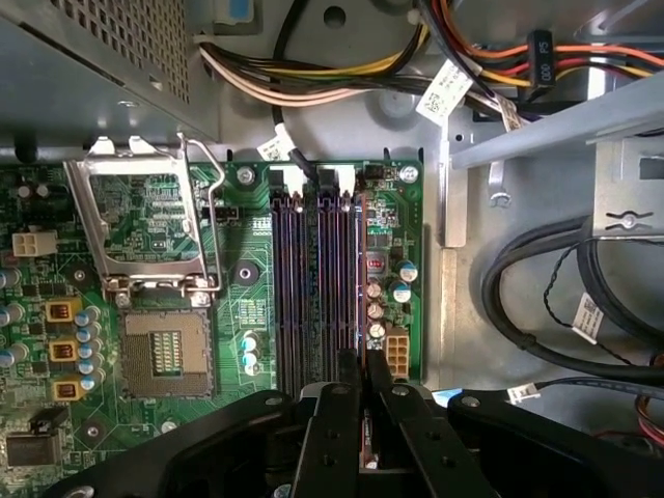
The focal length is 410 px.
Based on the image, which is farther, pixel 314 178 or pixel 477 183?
pixel 477 183

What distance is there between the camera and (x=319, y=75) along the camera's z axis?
176 mm

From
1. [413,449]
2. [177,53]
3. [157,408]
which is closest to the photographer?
[413,449]

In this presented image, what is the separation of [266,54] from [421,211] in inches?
3.91

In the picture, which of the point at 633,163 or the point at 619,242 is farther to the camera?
the point at 619,242

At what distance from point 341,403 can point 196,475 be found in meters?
0.041

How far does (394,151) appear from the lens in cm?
19.1

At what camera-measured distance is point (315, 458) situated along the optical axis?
82 millimetres

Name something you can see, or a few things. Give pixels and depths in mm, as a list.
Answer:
- open processor socket [167, 354]: 189 mm

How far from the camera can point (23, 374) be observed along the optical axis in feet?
0.618

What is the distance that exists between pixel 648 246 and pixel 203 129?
0.705ft

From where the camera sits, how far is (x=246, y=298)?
0.187 metres

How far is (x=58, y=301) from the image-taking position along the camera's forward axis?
177 millimetres

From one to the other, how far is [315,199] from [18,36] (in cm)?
11.6

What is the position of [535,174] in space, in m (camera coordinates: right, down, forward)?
(0.098, -0.038, 0.197)

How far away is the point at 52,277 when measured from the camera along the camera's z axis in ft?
0.601

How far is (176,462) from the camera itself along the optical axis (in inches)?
3.29

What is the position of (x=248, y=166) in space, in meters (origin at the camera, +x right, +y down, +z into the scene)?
(-0.037, -0.038, 0.179)
